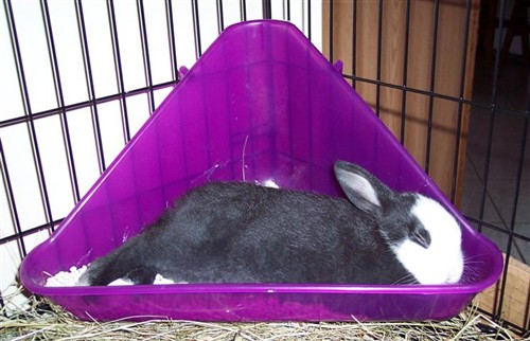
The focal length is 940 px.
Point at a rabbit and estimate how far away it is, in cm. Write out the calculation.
Position in the image: (294, 237)
Endpoints: (90, 266), (459, 231)
Size in the image = sqrt((459 - 90)**2 + (266 - 231)**2) = 371 px
True size ~ 33.0 cm
Distance = focal length * true size / size in the image = 940 * 33.0 / 371 = 83.6 cm
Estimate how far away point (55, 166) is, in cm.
93.3
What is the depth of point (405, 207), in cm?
84.3
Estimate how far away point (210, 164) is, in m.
0.998
